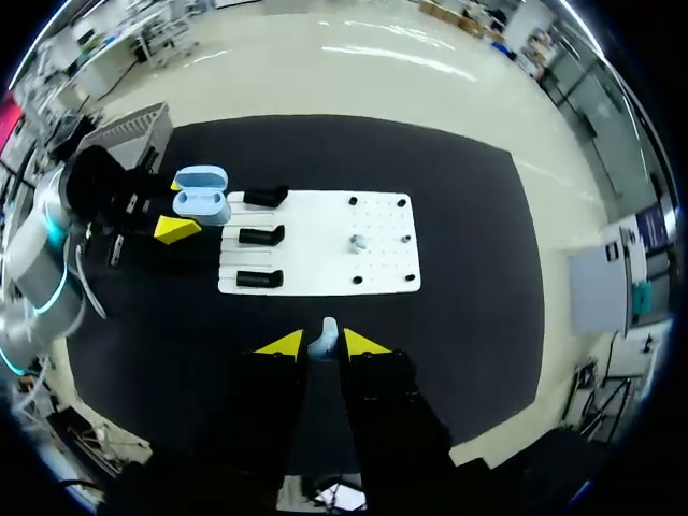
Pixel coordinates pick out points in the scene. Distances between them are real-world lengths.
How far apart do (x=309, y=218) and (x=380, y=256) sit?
118 millimetres

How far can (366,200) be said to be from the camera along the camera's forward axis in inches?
13.75

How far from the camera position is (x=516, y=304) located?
33.5 centimetres

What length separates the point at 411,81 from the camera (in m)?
0.319

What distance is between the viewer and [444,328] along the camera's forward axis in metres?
0.314

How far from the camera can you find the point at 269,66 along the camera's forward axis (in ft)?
0.944

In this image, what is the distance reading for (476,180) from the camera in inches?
15.53

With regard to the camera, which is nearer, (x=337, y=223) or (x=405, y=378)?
(x=405, y=378)

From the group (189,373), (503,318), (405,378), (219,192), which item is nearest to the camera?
(405,378)

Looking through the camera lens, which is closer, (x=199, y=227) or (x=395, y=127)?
(x=199, y=227)

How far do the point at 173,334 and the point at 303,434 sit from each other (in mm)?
248

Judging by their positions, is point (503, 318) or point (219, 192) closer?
point (219, 192)

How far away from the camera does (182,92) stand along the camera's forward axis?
11.52 inches

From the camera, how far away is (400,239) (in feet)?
1.112

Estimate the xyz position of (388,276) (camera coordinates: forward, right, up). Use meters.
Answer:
(0.323, 0.083, -0.038)

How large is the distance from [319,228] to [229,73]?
1.100ft

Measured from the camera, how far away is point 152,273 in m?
0.287

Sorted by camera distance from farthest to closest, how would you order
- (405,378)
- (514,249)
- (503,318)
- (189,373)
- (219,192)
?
(514,249), (503,318), (189,373), (219,192), (405,378)

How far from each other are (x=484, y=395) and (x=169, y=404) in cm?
55.4

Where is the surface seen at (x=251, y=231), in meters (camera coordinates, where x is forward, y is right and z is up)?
(0.294, -0.108, 0.026)

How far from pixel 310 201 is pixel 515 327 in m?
0.460

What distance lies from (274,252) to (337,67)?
33.5 centimetres

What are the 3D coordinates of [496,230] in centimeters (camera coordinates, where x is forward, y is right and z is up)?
(36.9, 33.1, 4.1)
